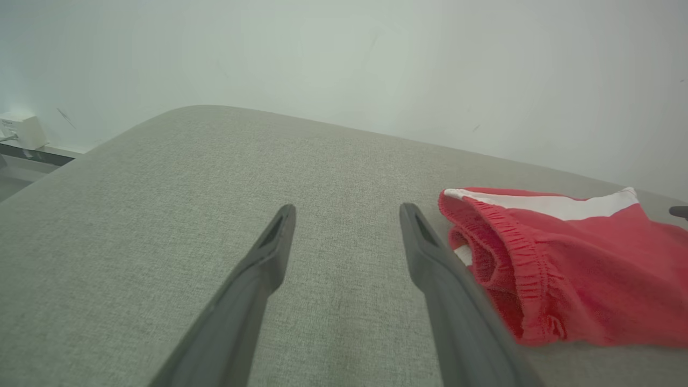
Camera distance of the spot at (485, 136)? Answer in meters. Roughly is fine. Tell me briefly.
Approximately 0.60 m.
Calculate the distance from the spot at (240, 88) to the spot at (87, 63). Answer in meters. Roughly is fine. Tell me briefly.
That's roughly 0.37 m.
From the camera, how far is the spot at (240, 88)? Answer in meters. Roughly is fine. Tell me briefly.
Roughly 0.58 m from the viewpoint.
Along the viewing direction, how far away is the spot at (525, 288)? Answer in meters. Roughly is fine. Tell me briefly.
That's 0.15 m.
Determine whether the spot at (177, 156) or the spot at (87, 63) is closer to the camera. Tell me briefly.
It looks like the spot at (177, 156) is nearer.
